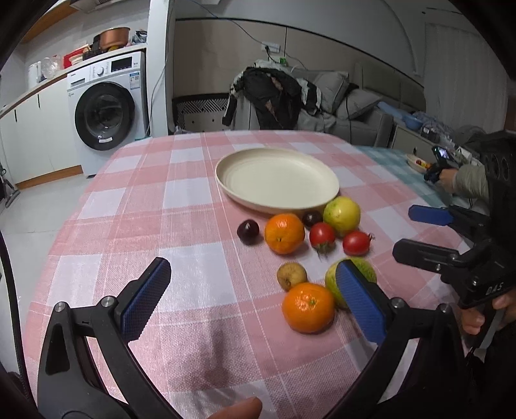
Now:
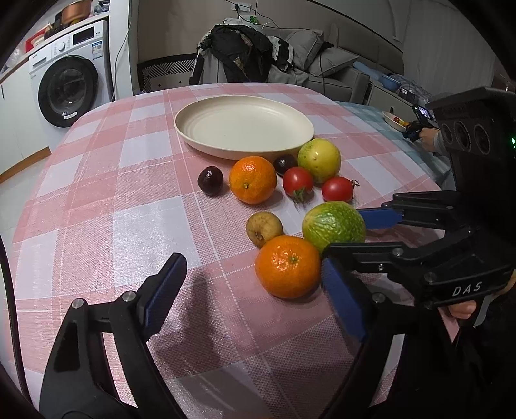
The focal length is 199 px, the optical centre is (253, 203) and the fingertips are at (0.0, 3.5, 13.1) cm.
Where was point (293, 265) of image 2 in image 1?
[312, 306]
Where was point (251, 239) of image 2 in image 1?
[280, 284]
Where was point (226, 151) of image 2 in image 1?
[262, 206]
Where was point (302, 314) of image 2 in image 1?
[316, 345]
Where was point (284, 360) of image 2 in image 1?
[298, 381]
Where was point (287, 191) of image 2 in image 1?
[312, 243]
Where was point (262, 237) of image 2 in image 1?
[290, 283]
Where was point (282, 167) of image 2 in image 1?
[310, 221]
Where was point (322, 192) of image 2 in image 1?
[343, 244]
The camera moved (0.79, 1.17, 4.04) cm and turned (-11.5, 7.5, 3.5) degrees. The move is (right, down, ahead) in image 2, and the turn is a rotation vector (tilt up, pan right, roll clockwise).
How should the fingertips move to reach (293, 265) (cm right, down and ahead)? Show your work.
Same point in image 1: (312, 306)
Lens distortion: too large to triangulate
Estimated depth ≈ 10.6 cm
Right of the camera ≈ 2.3 cm
Down from the camera ≈ 3.5 cm
Offset = (right, down, depth) - fingertips = (2.3, 3.5, 10.6) - (0.0, 3.5, 13.1) = (2.3, 0.0, -2.5) cm
Would the fingertips close on that exact spot? maybe
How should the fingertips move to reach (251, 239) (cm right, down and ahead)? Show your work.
Same point in image 1: (280, 284)
Lens distortion: small
Without the rotation = (280, 284) rotated by (11.5, -7.5, -3.5) degrees = (256, 239)
Disparity in x = 256 - 251 = 5 px, too small to triangulate
Estimated depth ≈ 17.3 cm
Right of the camera = (x - centre x) · depth / focal length = (251 - 253) · 17.3 / 199 = -0.2 cm
Down from the camera = (y - centre y) · depth / focal length = (239 - 203) · 17.3 / 199 = 3.1 cm
Offset = (right, down, depth) - fingertips = (-0.2, 3.1, 17.3) - (0.0, 3.5, 13.1) = (-0.2, -0.4, 4.2) cm
Would the fingertips close on that exact spot? no
